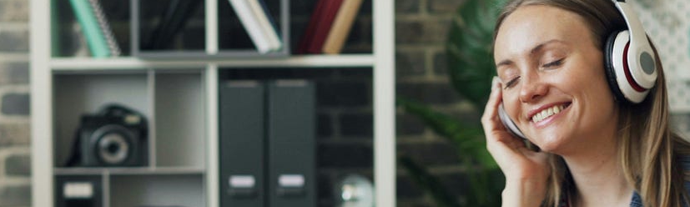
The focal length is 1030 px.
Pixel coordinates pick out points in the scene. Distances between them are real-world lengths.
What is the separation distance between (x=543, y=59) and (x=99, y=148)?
1.54 m

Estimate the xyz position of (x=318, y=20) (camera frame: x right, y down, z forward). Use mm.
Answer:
(-71, -222, 2746)

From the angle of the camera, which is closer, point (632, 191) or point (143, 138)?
point (632, 191)

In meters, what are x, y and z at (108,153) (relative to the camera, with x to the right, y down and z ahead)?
(-0.62, 0.13, 2.70)

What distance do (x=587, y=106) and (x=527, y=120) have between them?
0.09 metres

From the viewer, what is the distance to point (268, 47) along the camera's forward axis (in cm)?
265

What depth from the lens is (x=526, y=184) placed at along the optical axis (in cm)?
156

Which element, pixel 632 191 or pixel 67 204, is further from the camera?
pixel 67 204

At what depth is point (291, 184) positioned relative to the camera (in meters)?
2.65

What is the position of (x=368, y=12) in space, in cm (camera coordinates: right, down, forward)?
(7, -27, 304)

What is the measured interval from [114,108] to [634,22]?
1.73 meters

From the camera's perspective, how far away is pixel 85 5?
8.91 feet

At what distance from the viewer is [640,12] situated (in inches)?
119

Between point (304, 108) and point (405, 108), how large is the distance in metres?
0.28

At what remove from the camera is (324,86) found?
3.06 m

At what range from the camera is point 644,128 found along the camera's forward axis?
4.84 feet

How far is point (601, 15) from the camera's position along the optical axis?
1465 millimetres

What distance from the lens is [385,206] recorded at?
8.73 ft

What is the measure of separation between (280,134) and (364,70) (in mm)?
503

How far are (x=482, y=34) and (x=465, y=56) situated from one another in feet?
0.24
